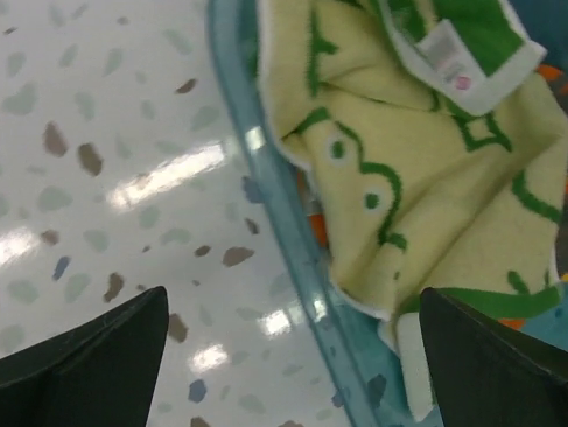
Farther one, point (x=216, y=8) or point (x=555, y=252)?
point (x=555, y=252)
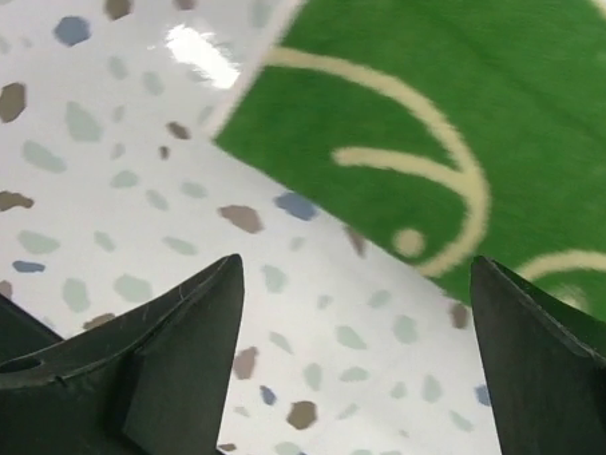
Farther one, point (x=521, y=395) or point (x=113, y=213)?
point (x=113, y=213)
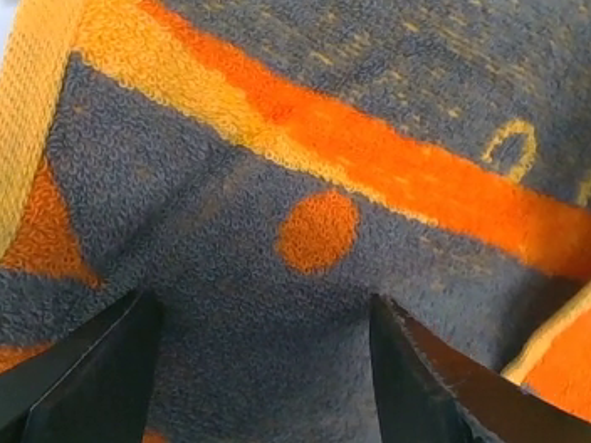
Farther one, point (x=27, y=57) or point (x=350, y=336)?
point (x=350, y=336)
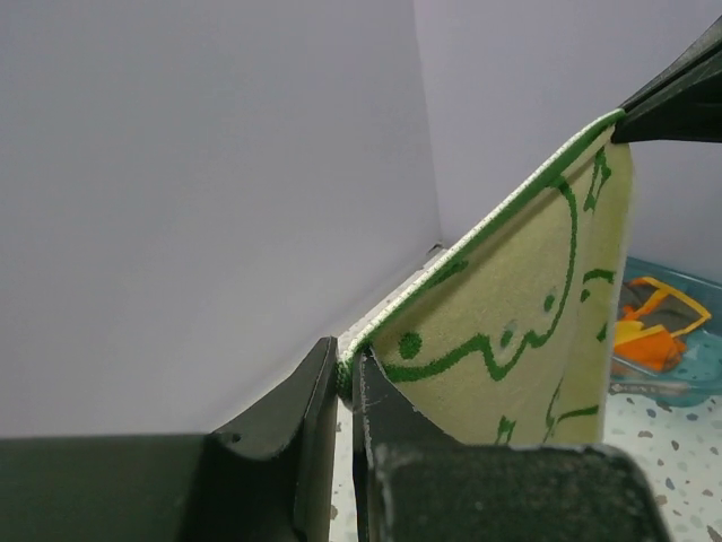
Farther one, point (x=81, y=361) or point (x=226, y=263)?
point (x=226, y=263)
